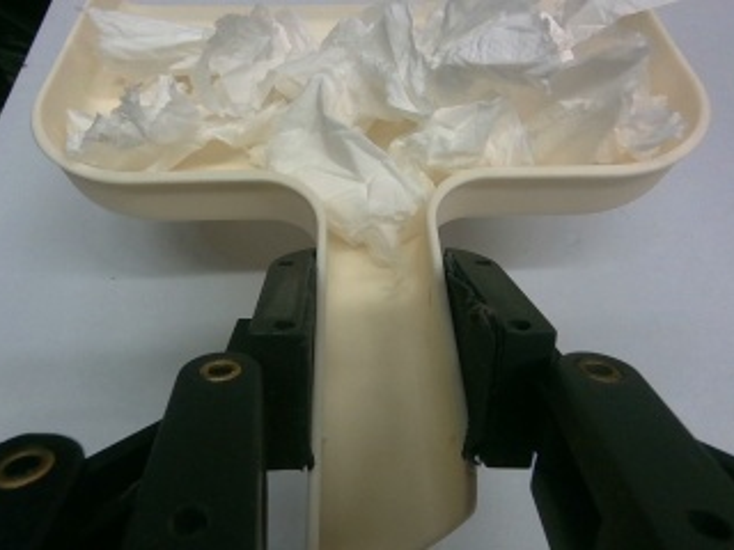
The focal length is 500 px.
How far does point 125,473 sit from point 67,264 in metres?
0.14

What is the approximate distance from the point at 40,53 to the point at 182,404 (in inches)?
10.90

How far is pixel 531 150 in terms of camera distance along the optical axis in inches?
6.60

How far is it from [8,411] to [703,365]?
21.8 centimetres

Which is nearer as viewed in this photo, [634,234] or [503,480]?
[503,480]

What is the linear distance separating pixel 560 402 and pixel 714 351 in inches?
5.21

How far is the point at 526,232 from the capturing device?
194 mm

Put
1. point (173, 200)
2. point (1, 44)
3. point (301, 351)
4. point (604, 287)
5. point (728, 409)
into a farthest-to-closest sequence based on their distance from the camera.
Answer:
point (1, 44)
point (604, 287)
point (728, 409)
point (173, 200)
point (301, 351)

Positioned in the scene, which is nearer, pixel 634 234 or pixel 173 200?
pixel 173 200

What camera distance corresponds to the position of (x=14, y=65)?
1173mm

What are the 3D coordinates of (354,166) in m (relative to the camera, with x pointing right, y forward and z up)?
(-0.004, 0.142, 0.031)

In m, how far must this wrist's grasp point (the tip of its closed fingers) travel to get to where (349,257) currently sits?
0.03

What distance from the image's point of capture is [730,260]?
19.3 centimetres

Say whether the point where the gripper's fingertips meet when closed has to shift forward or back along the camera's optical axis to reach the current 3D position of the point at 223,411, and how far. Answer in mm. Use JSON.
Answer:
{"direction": "back", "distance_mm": 52}

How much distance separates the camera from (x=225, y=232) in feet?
0.61

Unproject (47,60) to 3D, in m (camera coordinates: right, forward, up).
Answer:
(-0.168, 0.249, 0.113)

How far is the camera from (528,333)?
0.08 meters

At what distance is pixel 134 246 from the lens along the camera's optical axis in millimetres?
179

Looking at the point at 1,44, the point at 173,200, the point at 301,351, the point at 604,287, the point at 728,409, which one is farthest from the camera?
the point at 1,44

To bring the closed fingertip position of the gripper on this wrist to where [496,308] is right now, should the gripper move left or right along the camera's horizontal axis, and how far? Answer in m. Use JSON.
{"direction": "right", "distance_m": 0.019}

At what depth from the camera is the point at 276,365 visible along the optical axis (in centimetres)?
7.5

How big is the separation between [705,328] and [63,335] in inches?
8.45

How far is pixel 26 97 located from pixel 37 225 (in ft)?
0.30

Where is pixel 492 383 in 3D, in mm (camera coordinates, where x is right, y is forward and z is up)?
(19, 79, -17)

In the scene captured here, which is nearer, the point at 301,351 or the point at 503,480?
the point at 301,351

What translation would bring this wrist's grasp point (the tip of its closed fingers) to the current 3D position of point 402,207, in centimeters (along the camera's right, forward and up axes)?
(0.8, 2.1, 2.6)

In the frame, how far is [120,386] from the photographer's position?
5.87 inches
